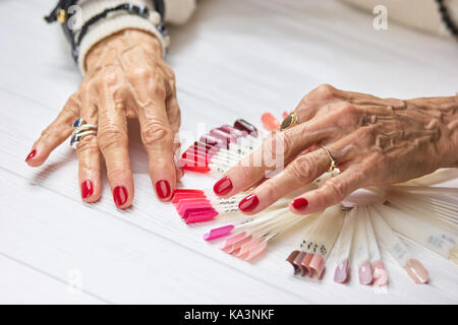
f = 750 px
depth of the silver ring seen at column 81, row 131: 21.0 in
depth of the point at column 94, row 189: 19.7 in
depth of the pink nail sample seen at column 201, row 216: 19.4 in
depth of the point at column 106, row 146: 20.4 in
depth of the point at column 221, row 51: 26.3 in
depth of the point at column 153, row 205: 19.8 in
